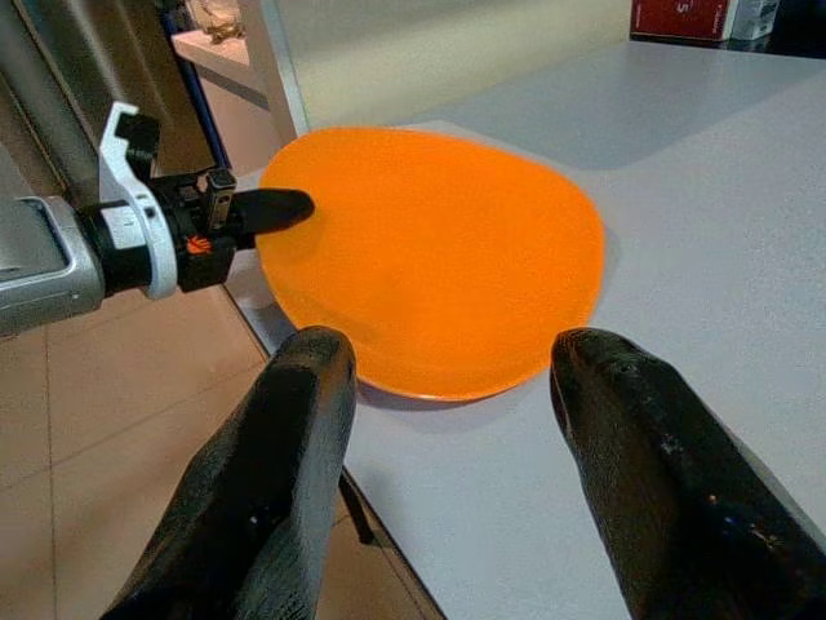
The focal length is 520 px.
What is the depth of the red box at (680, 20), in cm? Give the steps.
Actual size ≈ 15.0 cm
Endpoints: (631, 20), (733, 20)
Size in pixels = 733 - 631 = 102 px
Depth = focal length · actual size / size in pixels = 520 · 15.0 / 102 = 76.5 cm
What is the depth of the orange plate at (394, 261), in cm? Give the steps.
Actual size ≈ 19.8 cm
Endpoints: (258, 244), (598, 287)
Size in pixels = √((598 - 258)² + (287 - 244)²) = 343 px
Depth = focal length · actual size / size in pixels = 520 · 19.8 / 343 = 30.0 cm
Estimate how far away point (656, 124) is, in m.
0.51
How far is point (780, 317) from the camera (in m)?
0.27
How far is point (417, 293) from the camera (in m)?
0.31
